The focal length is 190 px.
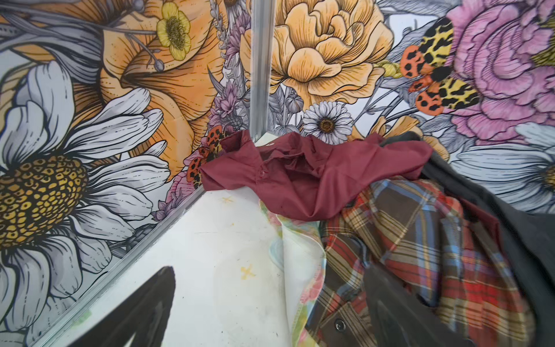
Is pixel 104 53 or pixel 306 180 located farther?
pixel 306 180

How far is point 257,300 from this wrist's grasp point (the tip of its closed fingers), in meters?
0.212

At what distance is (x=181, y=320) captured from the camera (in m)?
0.246

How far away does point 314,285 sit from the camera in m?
0.241

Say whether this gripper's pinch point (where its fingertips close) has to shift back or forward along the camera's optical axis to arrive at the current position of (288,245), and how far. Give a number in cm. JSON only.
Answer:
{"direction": "forward", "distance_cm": 19.8}

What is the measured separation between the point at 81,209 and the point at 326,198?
327 mm

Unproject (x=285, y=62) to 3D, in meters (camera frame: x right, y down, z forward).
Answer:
(0.036, -0.241, 0.480)

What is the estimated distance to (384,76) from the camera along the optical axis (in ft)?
1.306

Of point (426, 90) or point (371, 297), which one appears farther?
point (426, 90)

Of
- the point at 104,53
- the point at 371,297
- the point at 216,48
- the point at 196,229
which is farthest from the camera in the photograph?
the point at 216,48

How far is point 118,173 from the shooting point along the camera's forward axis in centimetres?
27.8

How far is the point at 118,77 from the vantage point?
23.7 cm

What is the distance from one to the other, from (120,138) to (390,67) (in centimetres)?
47.9

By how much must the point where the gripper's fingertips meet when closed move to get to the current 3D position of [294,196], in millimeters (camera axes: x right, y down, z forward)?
(36, -10, 197)

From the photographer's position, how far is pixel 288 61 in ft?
1.554

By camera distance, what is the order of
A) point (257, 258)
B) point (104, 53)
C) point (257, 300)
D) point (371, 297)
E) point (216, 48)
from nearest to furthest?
point (371, 297), point (104, 53), point (257, 300), point (257, 258), point (216, 48)

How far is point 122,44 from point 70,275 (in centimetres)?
29.4

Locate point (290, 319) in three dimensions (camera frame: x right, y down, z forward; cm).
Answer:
(2.4, 17.3, 23.7)

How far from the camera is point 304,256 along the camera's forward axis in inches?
10.78

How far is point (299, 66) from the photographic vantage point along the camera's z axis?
1.536 feet

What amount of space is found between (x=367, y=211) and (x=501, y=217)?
0.141 meters

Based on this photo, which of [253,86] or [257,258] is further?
[253,86]

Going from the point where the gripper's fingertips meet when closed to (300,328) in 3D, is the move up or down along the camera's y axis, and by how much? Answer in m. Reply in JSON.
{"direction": "down", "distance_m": 0.116}

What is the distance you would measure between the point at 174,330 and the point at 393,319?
264 millimetres

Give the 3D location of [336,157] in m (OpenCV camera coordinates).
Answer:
(0.102, -0.014, 0.303)

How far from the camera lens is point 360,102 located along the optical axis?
445 mm

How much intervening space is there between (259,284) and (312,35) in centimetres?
45.8
